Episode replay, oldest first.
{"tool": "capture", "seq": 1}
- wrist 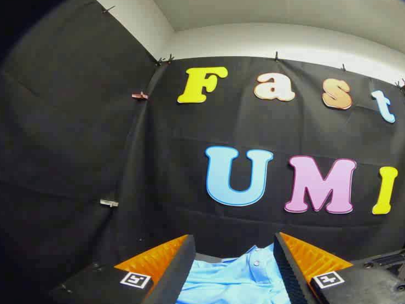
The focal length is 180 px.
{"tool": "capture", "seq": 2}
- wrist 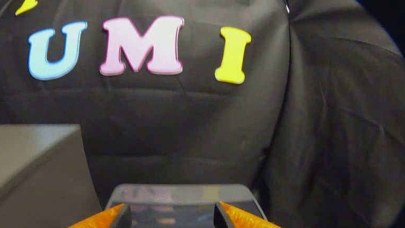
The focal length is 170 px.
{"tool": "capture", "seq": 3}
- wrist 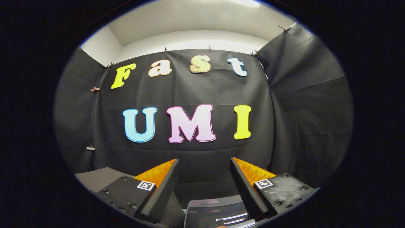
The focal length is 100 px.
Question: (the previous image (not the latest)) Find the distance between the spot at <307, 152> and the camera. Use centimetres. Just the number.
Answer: 75.4

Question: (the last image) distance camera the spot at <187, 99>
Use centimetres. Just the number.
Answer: 80.5

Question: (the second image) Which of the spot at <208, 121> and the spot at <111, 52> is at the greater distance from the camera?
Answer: spot at <208, 121>

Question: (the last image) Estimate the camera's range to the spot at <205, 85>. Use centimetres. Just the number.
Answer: 84.2

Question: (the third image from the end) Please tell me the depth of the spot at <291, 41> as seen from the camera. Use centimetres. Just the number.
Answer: 102.9

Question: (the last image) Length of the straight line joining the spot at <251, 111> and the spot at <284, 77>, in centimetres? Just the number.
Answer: 50.3

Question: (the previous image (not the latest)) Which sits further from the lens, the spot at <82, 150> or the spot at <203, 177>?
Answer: spot at <203, 177>

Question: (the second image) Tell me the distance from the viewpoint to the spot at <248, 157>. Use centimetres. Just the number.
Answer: 93.6

